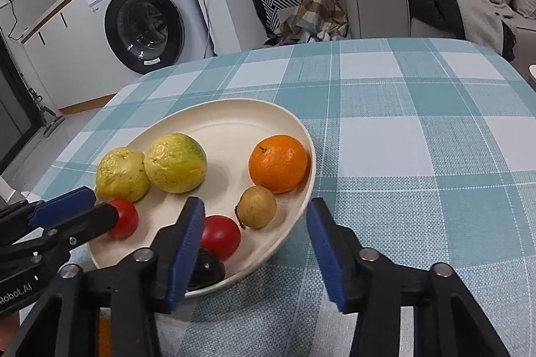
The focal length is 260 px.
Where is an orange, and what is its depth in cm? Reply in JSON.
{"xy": [277, 163], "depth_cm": 16.6}
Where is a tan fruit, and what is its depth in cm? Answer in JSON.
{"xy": [256, 209], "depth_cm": 15.5}
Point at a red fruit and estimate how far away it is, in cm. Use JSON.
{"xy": [128, 218], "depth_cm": 17.5}
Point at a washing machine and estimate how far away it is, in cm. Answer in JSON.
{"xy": [156, 42], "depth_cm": 124.3}
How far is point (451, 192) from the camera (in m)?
0.142
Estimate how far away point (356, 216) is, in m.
0.157
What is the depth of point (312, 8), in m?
1.240
